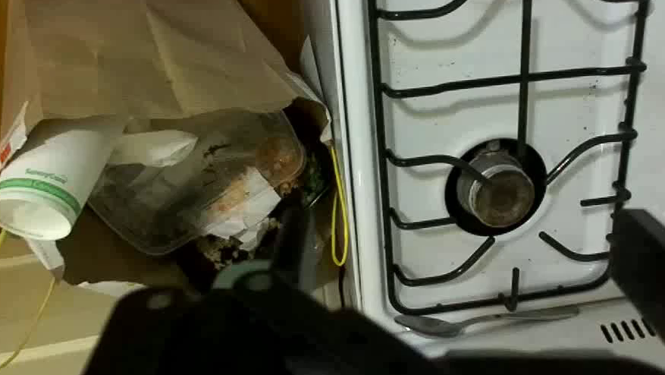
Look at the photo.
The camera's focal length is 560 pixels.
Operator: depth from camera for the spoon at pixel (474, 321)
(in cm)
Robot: 56.3 cm
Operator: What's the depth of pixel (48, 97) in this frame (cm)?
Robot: 48.0 cm
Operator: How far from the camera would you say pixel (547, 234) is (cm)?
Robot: 54.2 cm
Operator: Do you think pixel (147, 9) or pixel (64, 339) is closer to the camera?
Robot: pixel (147, 9)
